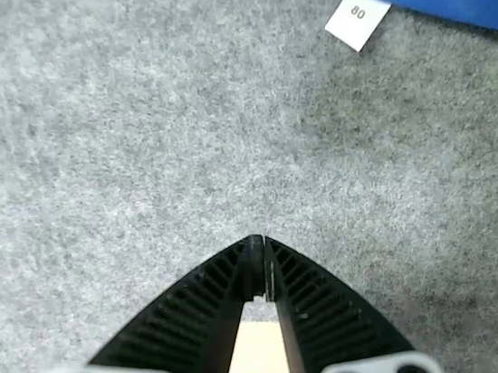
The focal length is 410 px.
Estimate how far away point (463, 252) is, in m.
0.16
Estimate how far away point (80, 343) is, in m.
0.19
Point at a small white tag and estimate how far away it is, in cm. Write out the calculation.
Location: (357, 19)
Endpoints: (339, 4), (375, 29)
Size in pixels = √((375 − 339)² + (29 − 4)²) = 44 px
Physical size ≈ 1.4 cm
Depth = focal length × physical size / size in pixels = 410 × 1.4 / 44 = 13.0 cm
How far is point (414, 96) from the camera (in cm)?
14.3
